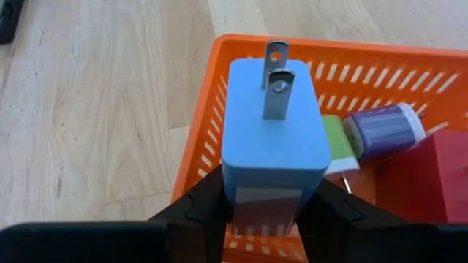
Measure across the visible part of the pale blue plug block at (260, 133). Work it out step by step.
Physical span ~ 2.8 cm
Opposite edges: (224, 132), (326, 135)
Apparent span = sqrt((326 - 224)**2 + (135 - 132)**2) = 102 px
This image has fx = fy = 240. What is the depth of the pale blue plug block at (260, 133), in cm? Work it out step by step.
Distance = focal length * physical span / apparent span = 240 * 2.8 / 102 = 6.6 cm
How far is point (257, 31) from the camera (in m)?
0.213
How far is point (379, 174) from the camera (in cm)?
14.5
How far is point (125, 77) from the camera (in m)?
0.199
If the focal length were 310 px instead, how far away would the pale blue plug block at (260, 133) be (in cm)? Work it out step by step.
Distance = focal length * physical span / apparent span = 310 * 2.8 / 102 = 8.5 cm
